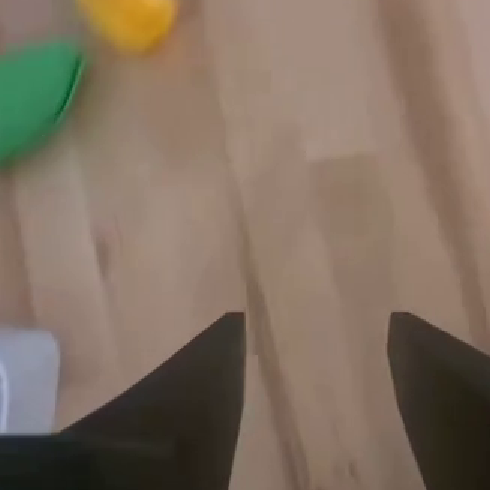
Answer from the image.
Query: Is a small leftward camera yaw a good way to centre the yellow toy pineapple?
Result: yes
Query: A card covers exactly one half of the image, left or right. Which half must it be if the yellow toy pineapple is hidden?
Result: left
